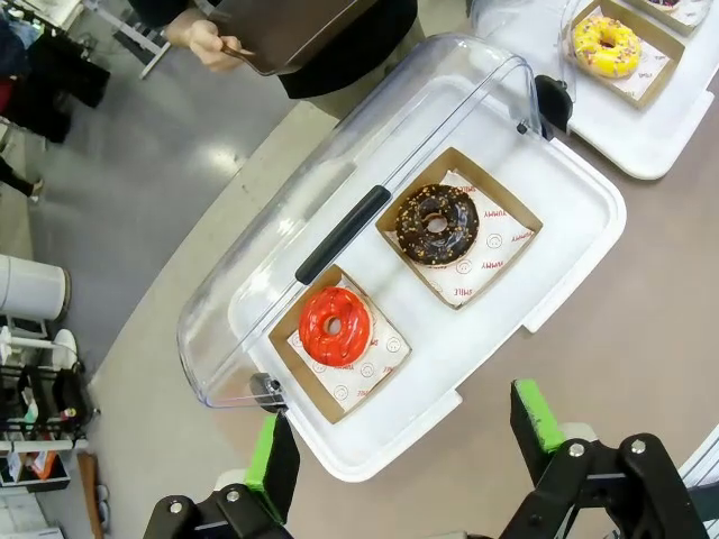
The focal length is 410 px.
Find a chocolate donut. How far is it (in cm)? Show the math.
Location: (433, 202)
Edges: (396, 225), (478, 225)
Span in pixels = 478 - 396 = 82 px
Physical span ≈ 9.1 cm
Distance = focal length · physical span / span in pixels = 410 · 9.1 / 82 = 45.5 cm
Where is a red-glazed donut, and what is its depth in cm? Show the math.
Location: (333, 347)
Edges: (335, 288), (335, 366)
Span in pixels = 366 - 288 = 78 px
Physical span ≈ 9.1 cm
Distance = focal length · physical span / span in pixels = 410 · 9.1 / 78 = 47.8 cm
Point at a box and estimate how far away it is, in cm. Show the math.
Location: (453, 160)
Edges: (413, 271), (501, 184)
Span in pixels = √((501 - 413)² + (271 - 184)²) = 124 px
Physical span ≈ 13.8 cm
Distance = focal length · physical span / span in pixels = 410 · 13.8 / 124 = 45.6 cm
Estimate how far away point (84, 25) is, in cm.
325.9
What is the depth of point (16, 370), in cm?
185.1
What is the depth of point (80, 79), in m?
2.43
